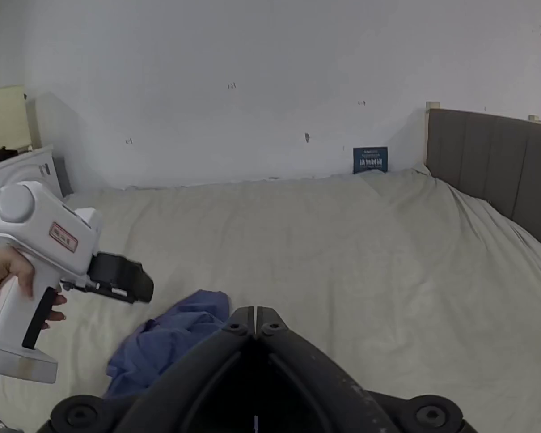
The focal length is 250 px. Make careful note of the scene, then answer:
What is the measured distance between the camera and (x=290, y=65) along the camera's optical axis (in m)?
1.02

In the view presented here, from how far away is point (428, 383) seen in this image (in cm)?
25.3

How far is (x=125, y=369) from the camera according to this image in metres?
0.25

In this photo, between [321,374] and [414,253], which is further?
[414,253]

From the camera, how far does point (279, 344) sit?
0.08 meters

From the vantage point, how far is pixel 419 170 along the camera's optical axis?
1.04 m

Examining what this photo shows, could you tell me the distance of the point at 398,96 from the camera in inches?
40.18

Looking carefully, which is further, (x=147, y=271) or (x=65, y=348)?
(x=147, y=271)

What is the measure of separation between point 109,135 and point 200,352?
1565 mm

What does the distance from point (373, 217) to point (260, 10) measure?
1.04 meters

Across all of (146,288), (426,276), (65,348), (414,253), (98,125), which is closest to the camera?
(146,288)

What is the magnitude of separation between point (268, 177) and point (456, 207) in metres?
0.86

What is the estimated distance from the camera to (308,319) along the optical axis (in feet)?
1.30

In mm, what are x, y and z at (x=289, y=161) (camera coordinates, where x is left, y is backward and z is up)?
(-93, -1208, 264)

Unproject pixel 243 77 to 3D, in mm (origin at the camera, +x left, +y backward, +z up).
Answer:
(121, -1061, 648)

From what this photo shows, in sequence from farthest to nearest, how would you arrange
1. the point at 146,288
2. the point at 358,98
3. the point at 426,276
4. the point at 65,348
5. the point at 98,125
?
the point at 98,125 → the point at 358,98 → the point at 426,276 → the point at 65,348 → the point at 146,288

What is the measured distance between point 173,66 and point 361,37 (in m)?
0.92

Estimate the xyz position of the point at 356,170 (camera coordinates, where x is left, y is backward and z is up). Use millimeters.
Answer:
(-423, -1191, 221)

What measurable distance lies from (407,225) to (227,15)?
116.6 centimetres

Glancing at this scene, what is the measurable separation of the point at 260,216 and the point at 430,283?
0.51 meters

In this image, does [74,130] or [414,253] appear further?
[74,130]

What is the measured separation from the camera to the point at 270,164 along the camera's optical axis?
1.22 meters

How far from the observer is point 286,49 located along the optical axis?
0.99 metres
